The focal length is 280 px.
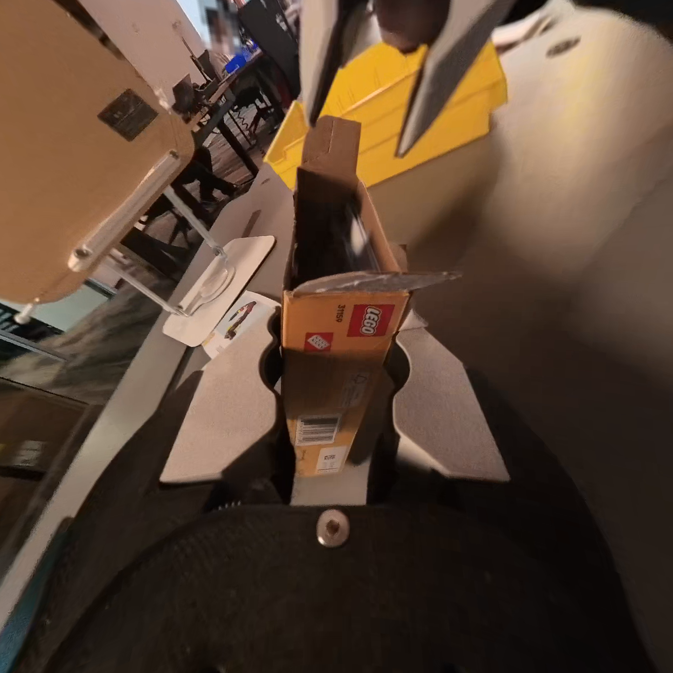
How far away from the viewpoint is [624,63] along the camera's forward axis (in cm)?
29.7

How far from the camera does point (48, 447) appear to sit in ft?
6.565

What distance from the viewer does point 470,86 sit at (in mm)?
305

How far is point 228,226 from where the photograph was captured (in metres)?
0.639

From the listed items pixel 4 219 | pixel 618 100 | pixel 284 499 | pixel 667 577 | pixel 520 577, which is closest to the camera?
pixel 520 577

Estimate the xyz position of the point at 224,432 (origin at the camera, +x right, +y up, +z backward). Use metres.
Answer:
(-0.028, -0.024, -0.072)

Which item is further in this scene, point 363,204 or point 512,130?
point 512,130

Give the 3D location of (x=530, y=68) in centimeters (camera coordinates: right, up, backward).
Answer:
(26.0, 35.8, -37.8)

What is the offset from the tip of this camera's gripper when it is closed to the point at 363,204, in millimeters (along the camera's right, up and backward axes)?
(15, 59, -6)

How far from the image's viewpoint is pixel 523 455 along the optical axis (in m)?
0.067

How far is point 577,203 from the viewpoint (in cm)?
23.7

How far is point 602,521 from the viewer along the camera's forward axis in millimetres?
138

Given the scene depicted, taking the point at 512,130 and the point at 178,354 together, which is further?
the point at 178,354

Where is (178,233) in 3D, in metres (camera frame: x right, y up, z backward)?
(-1.908, 1.245, -3.404)

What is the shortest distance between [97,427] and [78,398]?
2.722 metres

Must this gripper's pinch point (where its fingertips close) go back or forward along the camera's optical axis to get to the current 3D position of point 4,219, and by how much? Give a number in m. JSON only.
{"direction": "forward", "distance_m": 0.145}

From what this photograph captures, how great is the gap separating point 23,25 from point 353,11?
49.0 cm

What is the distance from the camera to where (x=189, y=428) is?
0.072 metres

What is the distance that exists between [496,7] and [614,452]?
201 millimetres

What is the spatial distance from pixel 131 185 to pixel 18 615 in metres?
0.511

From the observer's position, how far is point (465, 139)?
0.352 m

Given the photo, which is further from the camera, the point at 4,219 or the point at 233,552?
the point at 4,219

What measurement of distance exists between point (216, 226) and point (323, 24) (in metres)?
0.668

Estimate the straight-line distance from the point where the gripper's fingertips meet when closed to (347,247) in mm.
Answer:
41

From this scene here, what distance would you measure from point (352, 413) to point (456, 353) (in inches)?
4.57

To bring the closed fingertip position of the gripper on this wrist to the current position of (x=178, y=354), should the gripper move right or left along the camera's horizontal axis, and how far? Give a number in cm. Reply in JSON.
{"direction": "left", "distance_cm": 24.3}

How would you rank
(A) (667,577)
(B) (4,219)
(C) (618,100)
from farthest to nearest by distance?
(B) (4,219) > (C) (618,100) > (A) (667,577)
